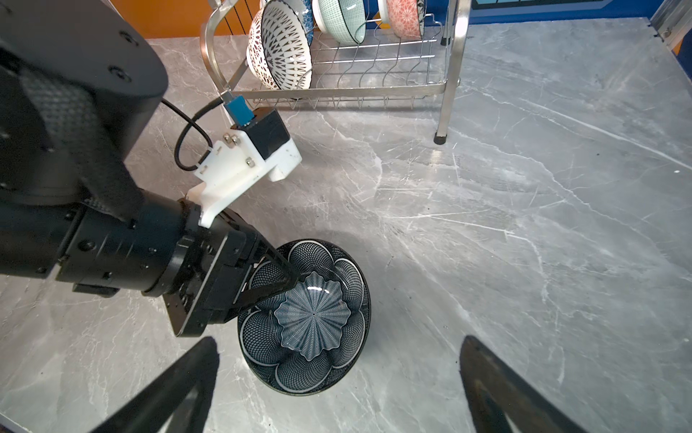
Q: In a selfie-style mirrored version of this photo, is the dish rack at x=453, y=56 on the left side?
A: yes
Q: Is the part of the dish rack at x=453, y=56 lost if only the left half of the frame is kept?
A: yes
